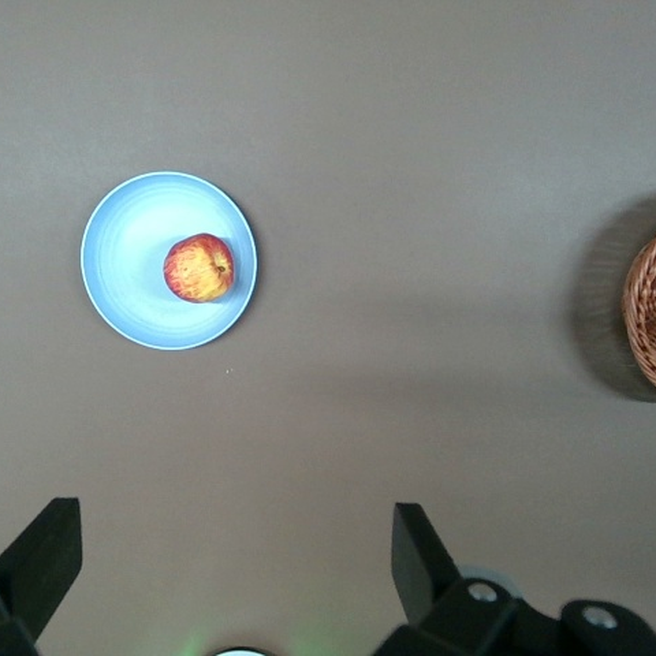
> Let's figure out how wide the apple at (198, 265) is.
Approx. 7.2 centimeters
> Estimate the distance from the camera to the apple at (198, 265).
Approx. 54.7 centimeters
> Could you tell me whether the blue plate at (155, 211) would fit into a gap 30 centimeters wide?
Yes
